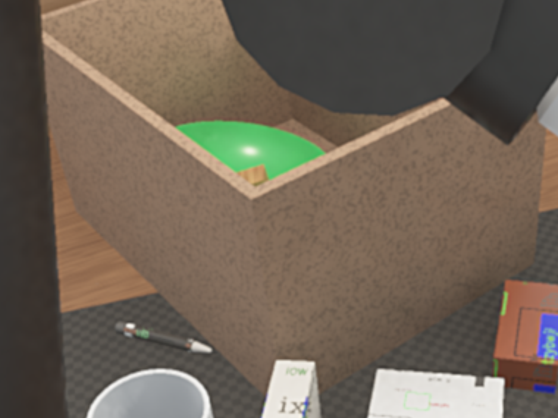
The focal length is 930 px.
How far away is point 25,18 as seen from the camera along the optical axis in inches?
10.18

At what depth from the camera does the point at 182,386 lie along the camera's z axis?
0.710m

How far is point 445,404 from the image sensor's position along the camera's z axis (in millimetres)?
683

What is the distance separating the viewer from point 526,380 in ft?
2.464

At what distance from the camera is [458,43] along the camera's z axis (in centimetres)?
25.9

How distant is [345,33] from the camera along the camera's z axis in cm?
26.8

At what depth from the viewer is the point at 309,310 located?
72.6cm

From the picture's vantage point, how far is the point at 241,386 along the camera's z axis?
79.9 centimetres

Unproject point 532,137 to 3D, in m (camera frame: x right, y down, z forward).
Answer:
(0.219, -0.062, 0.799)

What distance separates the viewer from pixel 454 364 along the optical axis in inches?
31.19
